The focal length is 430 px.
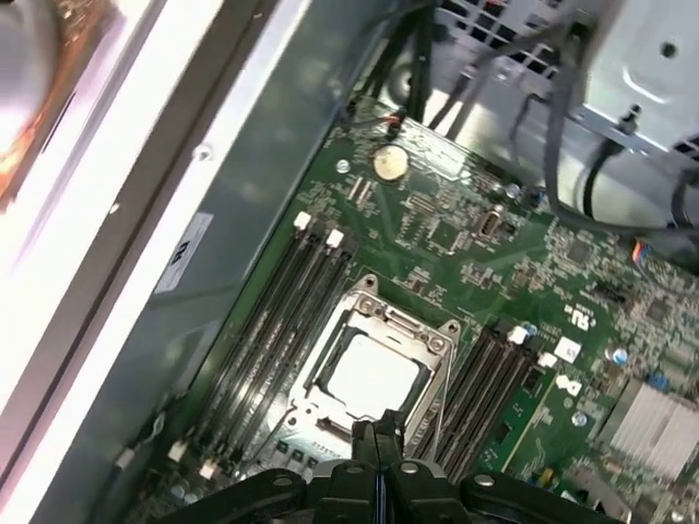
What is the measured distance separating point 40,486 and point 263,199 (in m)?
0.138

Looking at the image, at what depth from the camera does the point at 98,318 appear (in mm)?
106

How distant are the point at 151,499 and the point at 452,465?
0.601ft

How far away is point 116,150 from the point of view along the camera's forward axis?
27.6 centimetres

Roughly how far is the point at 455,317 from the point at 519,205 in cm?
7.6

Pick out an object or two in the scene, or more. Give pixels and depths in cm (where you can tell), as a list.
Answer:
- small pale sticker (180,253)
- cpu (372,378): 25.0 cm

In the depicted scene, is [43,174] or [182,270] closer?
[182,270]

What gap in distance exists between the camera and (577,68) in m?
0.182

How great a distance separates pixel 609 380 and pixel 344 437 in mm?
163

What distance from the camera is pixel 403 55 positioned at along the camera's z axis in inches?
10.75

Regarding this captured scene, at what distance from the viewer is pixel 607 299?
257 millimetres

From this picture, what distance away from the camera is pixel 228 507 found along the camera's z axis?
0.093 meters

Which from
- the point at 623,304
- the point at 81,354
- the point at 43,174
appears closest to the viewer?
the point at 81,354

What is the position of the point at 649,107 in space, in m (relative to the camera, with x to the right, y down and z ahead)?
(0.122, -0.065, 0.174)

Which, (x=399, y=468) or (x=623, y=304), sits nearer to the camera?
(x=399, y=468)

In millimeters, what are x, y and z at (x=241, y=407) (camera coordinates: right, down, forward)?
(-63, 83, 258)

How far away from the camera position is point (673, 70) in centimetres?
17.3

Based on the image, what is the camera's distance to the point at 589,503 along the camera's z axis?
214 millimetres
